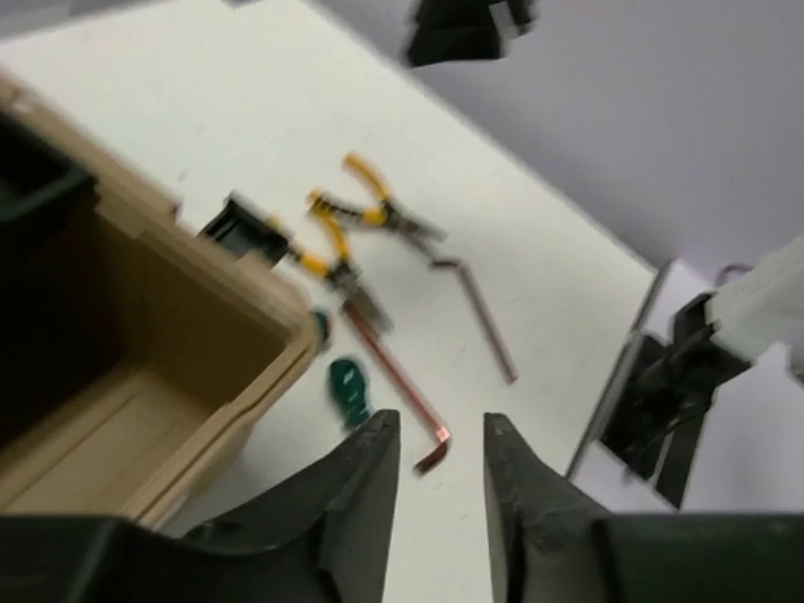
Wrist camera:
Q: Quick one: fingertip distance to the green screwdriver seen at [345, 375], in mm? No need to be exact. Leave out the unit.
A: 361
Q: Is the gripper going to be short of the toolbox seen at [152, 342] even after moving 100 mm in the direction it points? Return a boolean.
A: true
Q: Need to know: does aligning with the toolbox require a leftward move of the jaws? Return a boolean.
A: true
